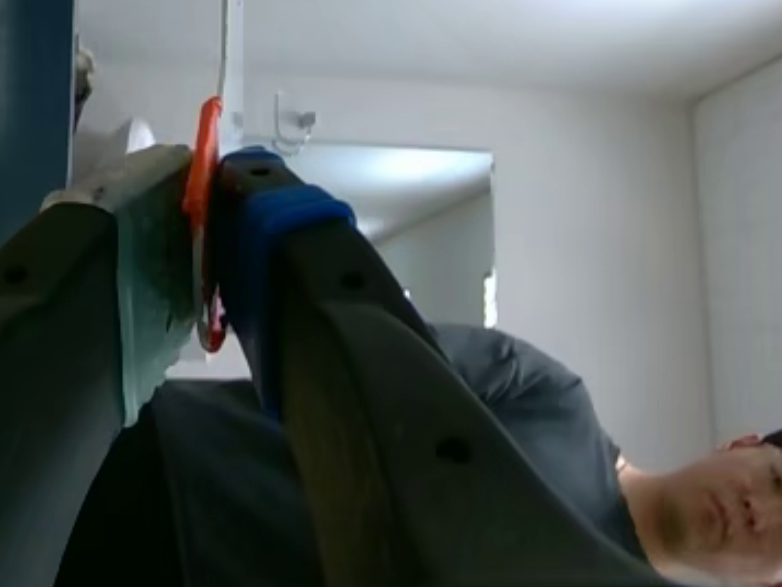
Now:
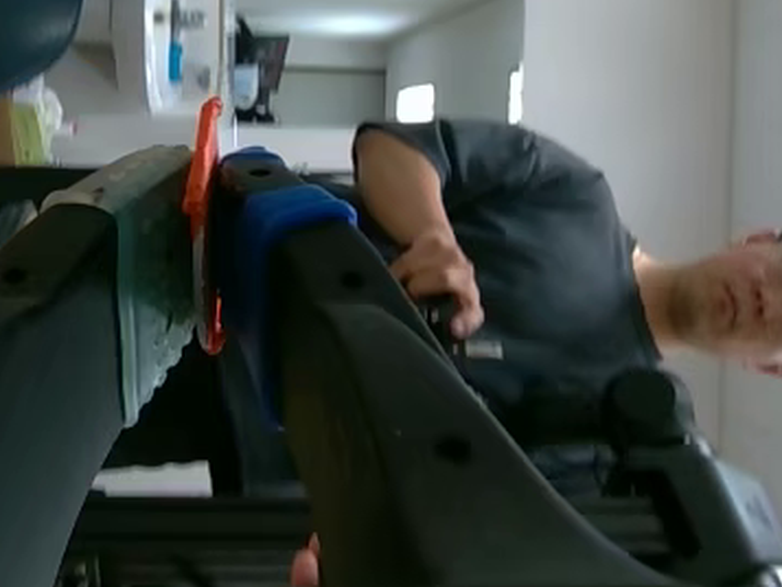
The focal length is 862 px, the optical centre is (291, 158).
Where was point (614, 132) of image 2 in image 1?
[590, 338]
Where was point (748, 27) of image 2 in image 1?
[711, 232]
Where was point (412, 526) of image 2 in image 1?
on the gripper
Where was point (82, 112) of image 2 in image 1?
hidden
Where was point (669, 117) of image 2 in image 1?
[643, 322]
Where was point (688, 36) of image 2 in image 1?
[655, 241]
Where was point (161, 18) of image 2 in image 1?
hidden
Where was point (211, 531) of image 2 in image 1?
out of view
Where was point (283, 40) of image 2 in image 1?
hidden
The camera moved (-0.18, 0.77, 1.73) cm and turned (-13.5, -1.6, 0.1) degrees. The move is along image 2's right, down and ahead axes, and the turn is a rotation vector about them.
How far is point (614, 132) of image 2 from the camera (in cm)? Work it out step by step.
Same point in image 1: (590, 338)
Lens distortion: small
Corrected for the turn = (590, 338) rotated by (13.5, 1.6, -0.1) degrees = (611, 133)
Parallax in x = 611 - 614 = -3 px, too small to triangulate
Estimated depth ≈ 278.2 cm
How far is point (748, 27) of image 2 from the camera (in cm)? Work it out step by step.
Same point in image 1: (711, 232)
Lens distortion: small
Corrected for the turn = (711, 232) rotated by (13.5, 1.6, -0.1) degrees = (745, 27)
Parallax in x = 745 - 748 = -3 px, too small to triangulate
Estimated depth ≈ 273.3 cm
